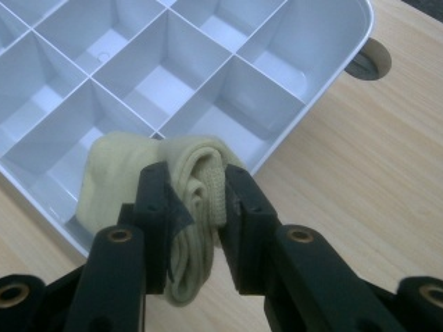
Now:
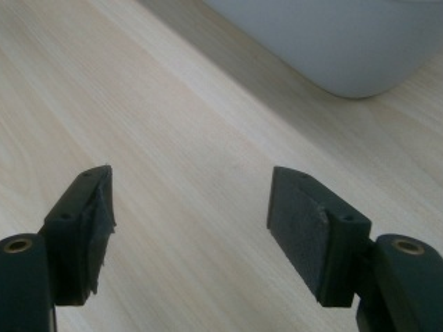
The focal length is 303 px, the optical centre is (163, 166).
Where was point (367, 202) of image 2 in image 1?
out of view
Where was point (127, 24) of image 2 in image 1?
out of view
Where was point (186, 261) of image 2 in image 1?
out of view
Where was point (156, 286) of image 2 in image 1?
out of view
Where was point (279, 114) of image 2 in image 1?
hidden
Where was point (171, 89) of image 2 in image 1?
[2, 255]
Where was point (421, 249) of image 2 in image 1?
on the gripper
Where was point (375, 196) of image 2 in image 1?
out of view
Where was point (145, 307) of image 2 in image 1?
out of view
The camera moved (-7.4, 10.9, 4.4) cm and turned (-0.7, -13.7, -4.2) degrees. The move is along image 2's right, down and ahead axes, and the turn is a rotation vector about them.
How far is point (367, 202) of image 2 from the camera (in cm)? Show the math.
Same point in image 1: out of view, so can't triangulate
Depth by eye ~ 15.8 cm
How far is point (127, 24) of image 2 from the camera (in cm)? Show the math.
Same point in image 1: out of view, so can't triangulate
Depth by eye ~ 23.2 cm
